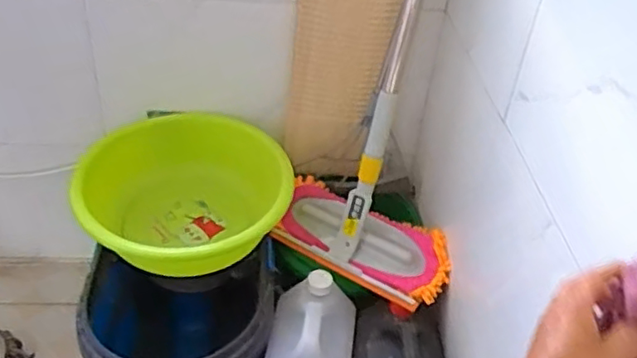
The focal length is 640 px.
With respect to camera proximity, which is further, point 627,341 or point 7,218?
point 7,218

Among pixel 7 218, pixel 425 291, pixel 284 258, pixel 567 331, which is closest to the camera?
pixel 567 331

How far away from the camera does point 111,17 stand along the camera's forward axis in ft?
3.421

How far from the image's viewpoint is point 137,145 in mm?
1113

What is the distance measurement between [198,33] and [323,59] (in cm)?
21.3

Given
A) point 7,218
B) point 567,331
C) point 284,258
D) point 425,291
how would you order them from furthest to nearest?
1. point 7,218
2. point 284,258
3. point 425,291
4. point 567,331

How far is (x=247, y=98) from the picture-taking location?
1127 millimetres

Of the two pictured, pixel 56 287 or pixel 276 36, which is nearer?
pixel 276 36

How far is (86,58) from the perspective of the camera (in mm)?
1093

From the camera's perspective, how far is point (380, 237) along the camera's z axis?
105.8 centimetres

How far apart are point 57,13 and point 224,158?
1.193 feet

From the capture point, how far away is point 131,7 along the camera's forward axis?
3.385 feet

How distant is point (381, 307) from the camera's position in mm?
1036

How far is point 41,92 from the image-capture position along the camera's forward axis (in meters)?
1.130

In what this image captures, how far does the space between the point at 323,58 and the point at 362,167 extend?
0.717 ft

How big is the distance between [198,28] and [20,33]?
0.300 m

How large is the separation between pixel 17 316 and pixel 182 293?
41.9 cm

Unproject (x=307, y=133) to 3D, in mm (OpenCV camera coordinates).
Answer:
(-20, -83, 1142)

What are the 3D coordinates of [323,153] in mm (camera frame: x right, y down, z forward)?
(10, -46, 1153)

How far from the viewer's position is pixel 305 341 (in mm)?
927

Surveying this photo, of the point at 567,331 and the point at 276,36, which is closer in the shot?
the point at 567,331

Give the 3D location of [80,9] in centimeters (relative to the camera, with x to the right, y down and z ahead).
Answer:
(-38.6, -27.6, 103.3)

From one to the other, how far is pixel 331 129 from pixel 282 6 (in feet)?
0.771
